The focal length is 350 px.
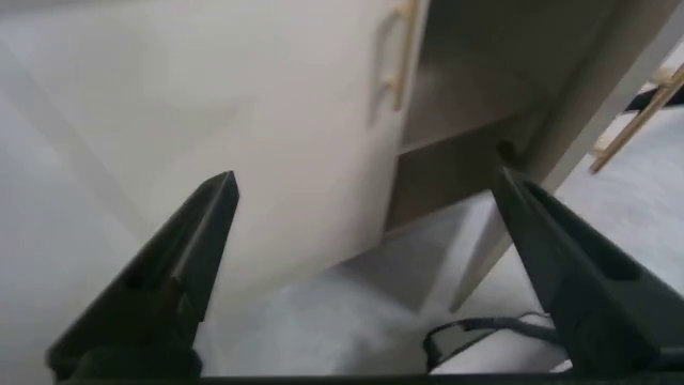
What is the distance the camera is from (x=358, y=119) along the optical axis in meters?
0.493

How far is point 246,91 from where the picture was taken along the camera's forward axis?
1.215 ft

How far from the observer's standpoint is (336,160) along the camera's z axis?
541mm

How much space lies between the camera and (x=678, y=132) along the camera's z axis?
1.191 metres

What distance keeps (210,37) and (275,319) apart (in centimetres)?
68.5

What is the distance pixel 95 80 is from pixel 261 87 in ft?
0.489

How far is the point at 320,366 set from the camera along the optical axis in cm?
78.3

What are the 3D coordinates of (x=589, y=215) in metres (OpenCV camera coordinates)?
(0.731, 0.052, 1.012)

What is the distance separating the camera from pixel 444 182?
925 mm

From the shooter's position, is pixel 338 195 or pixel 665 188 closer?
pixel 338 195

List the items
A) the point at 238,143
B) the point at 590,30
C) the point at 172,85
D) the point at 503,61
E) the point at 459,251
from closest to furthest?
the point at 172,85
the point at 238,143
the point at 590,30
the point at 503,61
the point at 459,251

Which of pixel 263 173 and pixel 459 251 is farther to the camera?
pixel 459 251

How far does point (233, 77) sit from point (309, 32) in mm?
89

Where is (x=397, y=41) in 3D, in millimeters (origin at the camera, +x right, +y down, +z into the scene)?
(67, -188, 415)

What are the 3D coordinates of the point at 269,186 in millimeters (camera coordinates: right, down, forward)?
(-105, -16, 513)

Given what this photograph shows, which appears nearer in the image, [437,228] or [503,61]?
[503,61]

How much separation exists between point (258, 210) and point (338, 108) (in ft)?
0.674

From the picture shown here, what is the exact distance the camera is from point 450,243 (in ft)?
3.233

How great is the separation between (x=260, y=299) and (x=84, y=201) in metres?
0.545

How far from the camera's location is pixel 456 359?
22.54 inches

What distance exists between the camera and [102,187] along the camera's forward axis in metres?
0.378

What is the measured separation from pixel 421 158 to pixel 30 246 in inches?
33.05

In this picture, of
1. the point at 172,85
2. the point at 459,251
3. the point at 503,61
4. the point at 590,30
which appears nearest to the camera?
the point at 172,85
